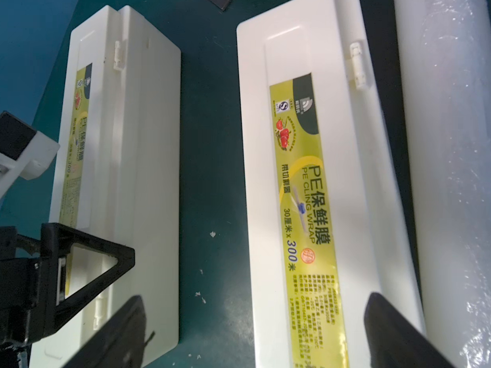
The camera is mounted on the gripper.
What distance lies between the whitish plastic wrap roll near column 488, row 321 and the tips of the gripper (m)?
Approximately 0.134 meters

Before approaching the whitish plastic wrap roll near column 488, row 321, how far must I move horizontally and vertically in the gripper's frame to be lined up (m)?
Right 0.124 meters; down 0.043 meters

